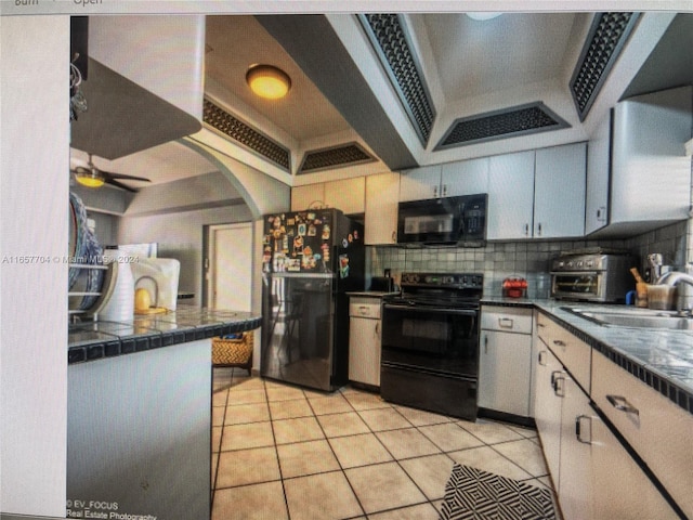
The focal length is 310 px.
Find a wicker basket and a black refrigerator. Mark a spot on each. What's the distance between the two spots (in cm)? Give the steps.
Wicker basket: pixel (233, 351), depth ≈ 333.7 cm
Black refrigerator: pixel (310, 296), depth ≈ 304.9 cm
Difference across the image ≈ 106.5 cm
Depth difference = 333.7 − 304.9 = 28.8 cm
Total distance = √(difference across the image² + depth difference²) = √(106.5² + 28.8²) = 110.3 cm
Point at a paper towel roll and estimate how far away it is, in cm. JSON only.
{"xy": [119, 290], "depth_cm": 110.7}
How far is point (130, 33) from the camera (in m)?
1.044
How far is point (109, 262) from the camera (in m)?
1.071
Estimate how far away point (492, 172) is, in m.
2.718
